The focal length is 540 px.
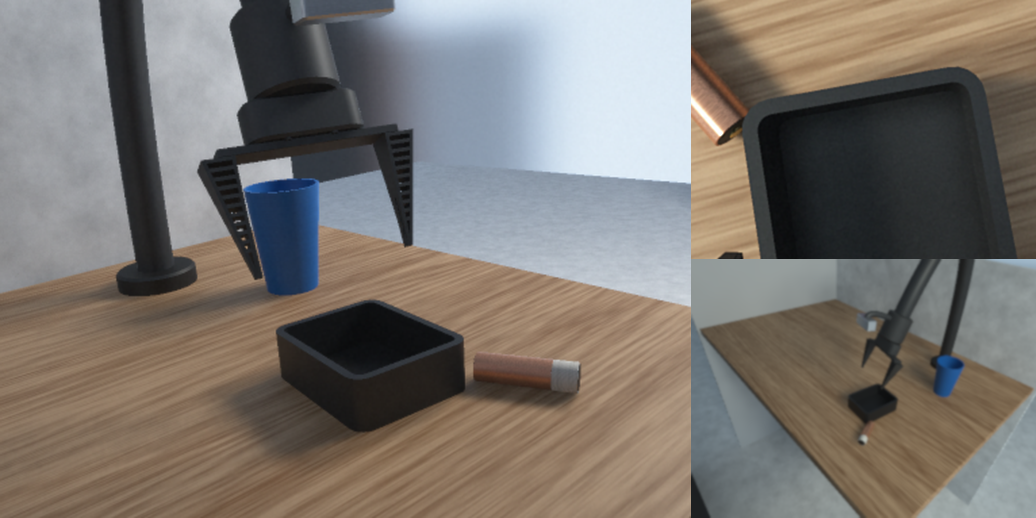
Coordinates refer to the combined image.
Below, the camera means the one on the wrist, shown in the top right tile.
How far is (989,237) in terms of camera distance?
0.229 meters

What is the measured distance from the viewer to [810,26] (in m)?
0.252

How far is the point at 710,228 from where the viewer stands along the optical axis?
0.830 ft

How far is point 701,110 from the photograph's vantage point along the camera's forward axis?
234mm

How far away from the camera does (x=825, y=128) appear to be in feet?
0.810

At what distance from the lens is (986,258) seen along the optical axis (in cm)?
23.9

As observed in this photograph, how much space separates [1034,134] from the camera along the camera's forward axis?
0.242 meters

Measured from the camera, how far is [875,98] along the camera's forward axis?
0.734 feet
